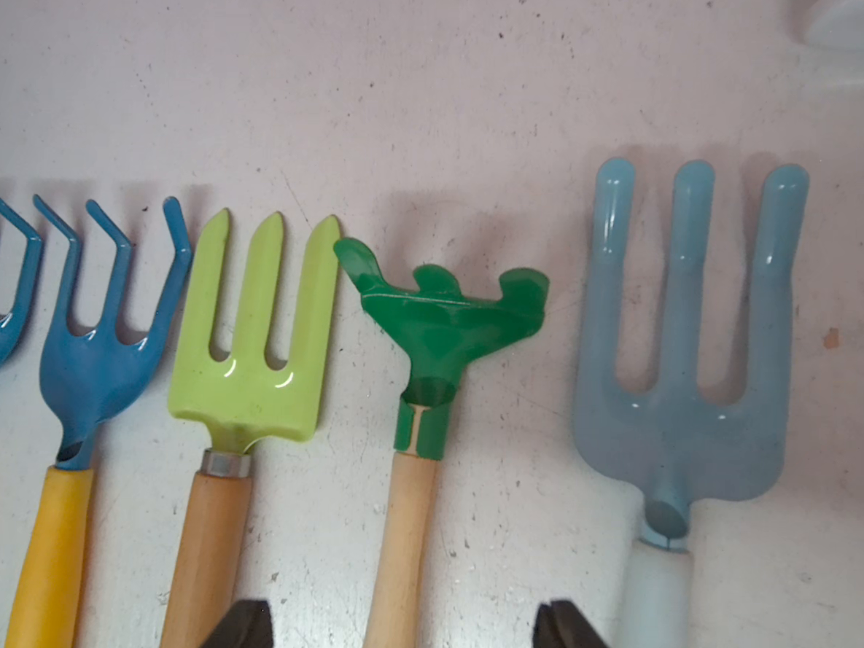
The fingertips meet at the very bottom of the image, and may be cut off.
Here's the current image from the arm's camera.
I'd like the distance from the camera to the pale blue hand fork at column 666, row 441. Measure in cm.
16.2 centimeters
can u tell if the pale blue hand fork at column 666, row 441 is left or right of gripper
right
